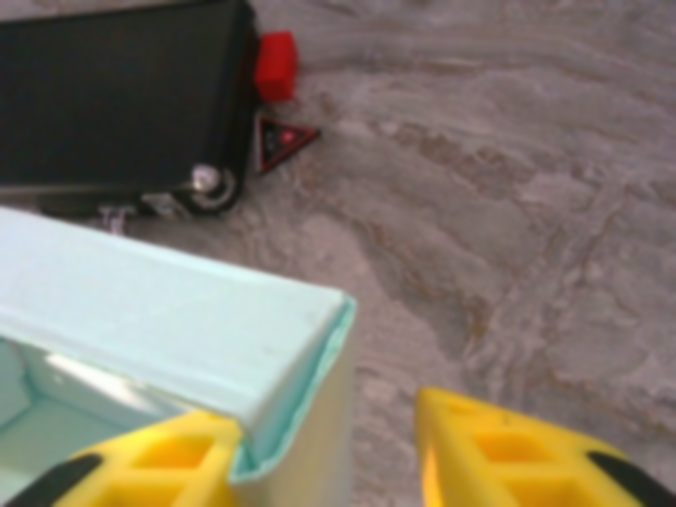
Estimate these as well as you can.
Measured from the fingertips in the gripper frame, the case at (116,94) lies 19.2 cm to the left, 4.6 cm up and 31.0 cm forward.
